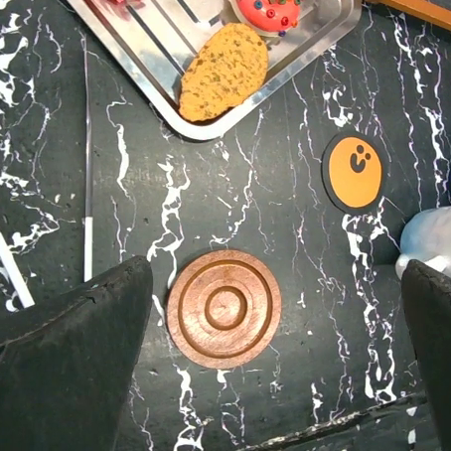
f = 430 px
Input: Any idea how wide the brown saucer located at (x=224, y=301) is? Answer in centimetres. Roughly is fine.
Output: 11 cm
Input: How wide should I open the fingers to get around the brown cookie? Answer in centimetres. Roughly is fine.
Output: 6 cm
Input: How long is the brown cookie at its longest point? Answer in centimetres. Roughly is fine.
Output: 10 cm
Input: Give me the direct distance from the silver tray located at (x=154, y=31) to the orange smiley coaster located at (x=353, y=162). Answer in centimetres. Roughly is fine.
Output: 23 cm
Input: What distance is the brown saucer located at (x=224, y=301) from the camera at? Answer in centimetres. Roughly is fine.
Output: 40 cm
